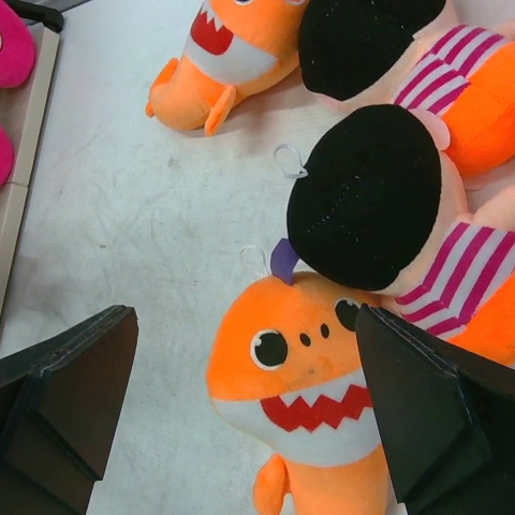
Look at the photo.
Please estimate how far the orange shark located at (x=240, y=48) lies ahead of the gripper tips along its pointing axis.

24.9 centimeters

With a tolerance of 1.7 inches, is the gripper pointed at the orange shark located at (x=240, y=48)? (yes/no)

yes

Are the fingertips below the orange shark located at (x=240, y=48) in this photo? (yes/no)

yes

